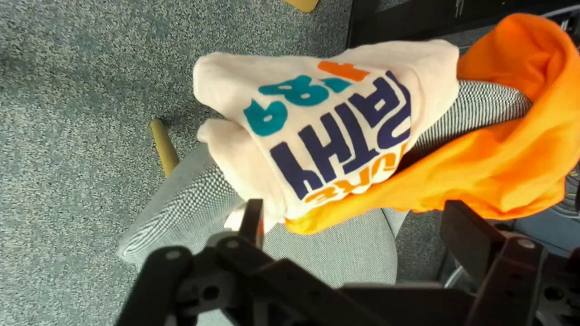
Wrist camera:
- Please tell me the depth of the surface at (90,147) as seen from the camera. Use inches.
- 33.1 in
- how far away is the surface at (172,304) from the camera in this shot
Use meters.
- 0.087 m
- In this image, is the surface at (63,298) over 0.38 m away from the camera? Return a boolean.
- true
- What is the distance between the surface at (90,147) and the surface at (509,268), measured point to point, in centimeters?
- 94.1 cm
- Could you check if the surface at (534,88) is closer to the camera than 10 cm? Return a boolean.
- false
